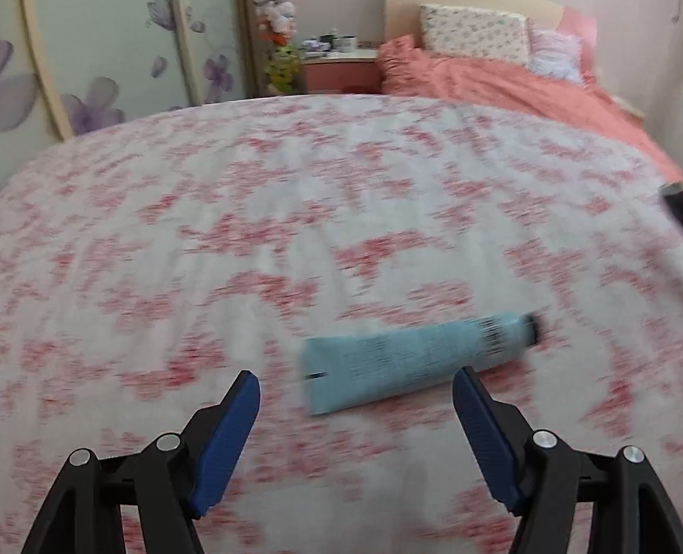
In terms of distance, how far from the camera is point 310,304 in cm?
18.2

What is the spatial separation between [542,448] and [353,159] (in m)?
0.266

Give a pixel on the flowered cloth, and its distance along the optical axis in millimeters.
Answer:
(305,207), 238 millimeters

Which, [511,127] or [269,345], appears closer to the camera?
[269,345]

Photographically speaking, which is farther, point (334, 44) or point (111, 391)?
point (334, 44)

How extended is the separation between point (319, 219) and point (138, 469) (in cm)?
19.4

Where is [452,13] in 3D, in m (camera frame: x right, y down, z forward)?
(0.618, -1.548, 1.413)

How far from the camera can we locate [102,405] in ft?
0.461

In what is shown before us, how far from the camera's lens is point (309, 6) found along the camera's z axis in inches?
63.21

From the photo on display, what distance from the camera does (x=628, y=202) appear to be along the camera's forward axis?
0.250m

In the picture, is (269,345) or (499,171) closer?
(269,345)

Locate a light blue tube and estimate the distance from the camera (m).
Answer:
(416,361), 0.142 m

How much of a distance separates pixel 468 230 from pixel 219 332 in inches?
6.79

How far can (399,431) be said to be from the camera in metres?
0.135

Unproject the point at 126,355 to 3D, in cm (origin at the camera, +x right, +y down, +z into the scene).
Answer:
(-12.6, 4.4, 16.2)

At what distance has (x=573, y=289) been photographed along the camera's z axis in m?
0.181

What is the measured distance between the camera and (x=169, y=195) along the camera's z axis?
0.263 metres

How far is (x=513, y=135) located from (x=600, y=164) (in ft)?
0.392

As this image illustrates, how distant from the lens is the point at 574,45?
55.25 inches
